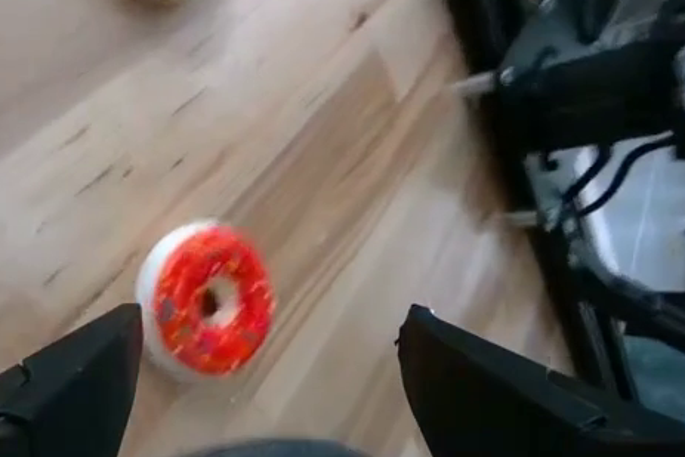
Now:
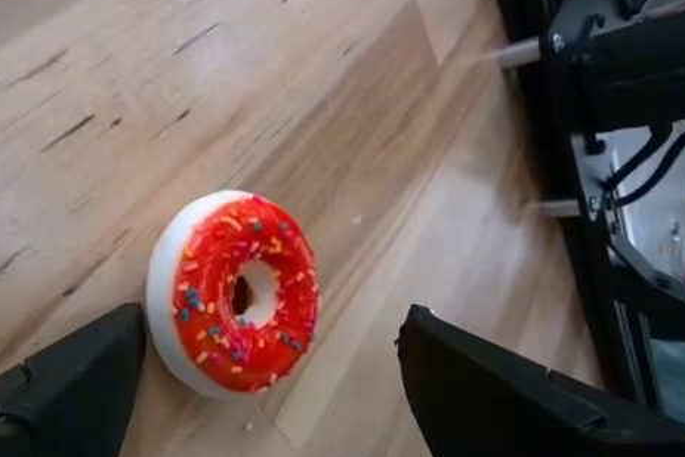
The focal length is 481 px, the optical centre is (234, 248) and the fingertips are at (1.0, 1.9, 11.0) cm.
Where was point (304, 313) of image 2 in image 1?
[259, 314]
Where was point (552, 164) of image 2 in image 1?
[514, 179]
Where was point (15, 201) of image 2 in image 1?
[58, 232]
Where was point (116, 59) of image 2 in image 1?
[127, 125]
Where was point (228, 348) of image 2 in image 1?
[198, 343]
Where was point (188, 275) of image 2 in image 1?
[164, 290]
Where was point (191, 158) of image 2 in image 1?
[184, 195]
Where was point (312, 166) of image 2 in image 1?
[282, 196]
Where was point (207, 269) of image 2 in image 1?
[179, 285]
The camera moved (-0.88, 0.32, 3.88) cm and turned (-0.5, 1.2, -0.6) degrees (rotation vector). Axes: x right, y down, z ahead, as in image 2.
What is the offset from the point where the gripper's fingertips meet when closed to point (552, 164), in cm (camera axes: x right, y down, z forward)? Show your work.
Match in image 1: (514, 179)
Lens distortion: small
With the camera's turn undone = (514, 179) rotated by (0.5, -1.2, 0.6) degrees = (502, 178)
Disparity in x = 502 - 552 = -50 px
Pixels from centre = 502 - 234 = 268 px
Depth = (focal length × move right - pixels from centre × move ahead) / disparity = (481 × (-0.88) - 268 × 3.88) / (-50) = (-423.28 - 1039.84) / (-50) = -1463.12 / (-50) = 29.3 cm
Right of the camera ≈ 19.7 cm
Down from the camera ≈ -5.2 cm
Offset = (right, down, depth) - fingertips = (19.7, -5.2, 29.3) - (1.0, 1.9, 11.0) = (18.7, -7.1, 18.3) cm
Between the fingers? no
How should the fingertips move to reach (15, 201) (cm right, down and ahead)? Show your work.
Match in image 1: (58, 232)
Lens distortion: small
With the camera's turn undone = (58, 232) rotated by (0.5, -1.2, 0.6) degrees = (47, 226)
Disparity in x = 47 - 15 = 32 px
Pixels from centre = 47 - 234 = -187 px
Depth = (focal length × move right - pixels from centre × move ahead) / disparity = (481 × (-0.88) - (-187) × 3.88) / 32 = (-423.28 - (-725.56)) / 32 = 302.28 / 32 = 9.4 cm
Right of the camera = (x - centre x) × depth / focal length = (15 - 234) × 9.4 / 481 = -4.3 cm
Down from the camera = (y - centre y) × depth / focal length = (201 - 248) × 9.4 / 481 = -0.9 cm
Offset = (right, down, depth) - fingertips = (-4.3, -0.9, 9.4) - (1.0, 1.9, 11.0) = (-5.3, -2.8, -1.6) cm
Between the fingers? no
